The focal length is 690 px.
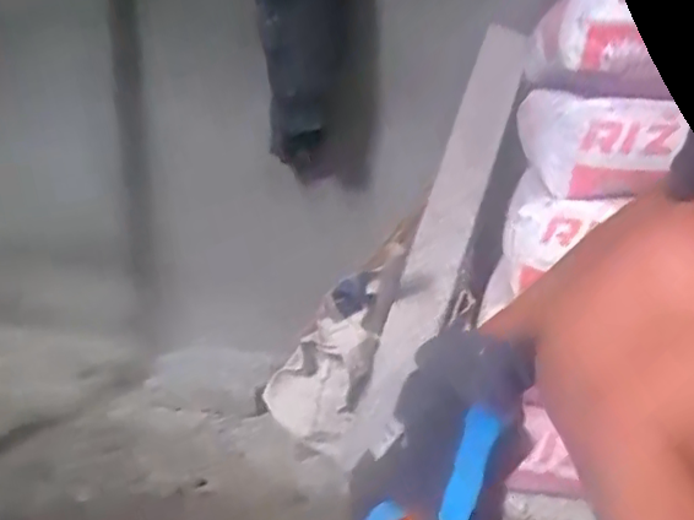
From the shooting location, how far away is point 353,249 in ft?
4.575

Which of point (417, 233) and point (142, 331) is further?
point (142, 331)

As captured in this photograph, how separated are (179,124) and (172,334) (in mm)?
476

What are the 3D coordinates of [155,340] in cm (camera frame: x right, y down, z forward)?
(-34.8, 14.6, 124.8)

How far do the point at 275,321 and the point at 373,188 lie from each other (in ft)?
1.067

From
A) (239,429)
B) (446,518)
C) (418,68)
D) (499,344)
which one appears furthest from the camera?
(418,68)

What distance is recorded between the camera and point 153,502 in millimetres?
870

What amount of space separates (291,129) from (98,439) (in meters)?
0.550

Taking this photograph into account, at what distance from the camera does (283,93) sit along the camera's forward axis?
104.5 cm

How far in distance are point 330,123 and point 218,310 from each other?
1.323 ft

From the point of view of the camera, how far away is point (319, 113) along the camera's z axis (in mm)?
1140

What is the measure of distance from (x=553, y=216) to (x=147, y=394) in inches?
28.13

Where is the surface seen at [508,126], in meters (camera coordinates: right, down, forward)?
(0.236, -0.194, 1.005)

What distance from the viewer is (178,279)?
3.900ft

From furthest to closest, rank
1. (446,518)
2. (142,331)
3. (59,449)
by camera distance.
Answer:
(142,331) > (59,449) > (446,518)

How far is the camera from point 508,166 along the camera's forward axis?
100.5cm

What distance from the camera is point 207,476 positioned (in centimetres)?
93.4

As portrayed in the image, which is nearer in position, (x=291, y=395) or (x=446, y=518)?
(x=446, y=518)

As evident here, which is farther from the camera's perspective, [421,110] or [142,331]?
[421,110]

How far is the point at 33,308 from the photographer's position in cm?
108.8

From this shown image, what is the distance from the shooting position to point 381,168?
1.356m

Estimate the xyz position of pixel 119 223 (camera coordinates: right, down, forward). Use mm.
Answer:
(-334, -53, 1010)

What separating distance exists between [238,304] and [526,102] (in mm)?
636
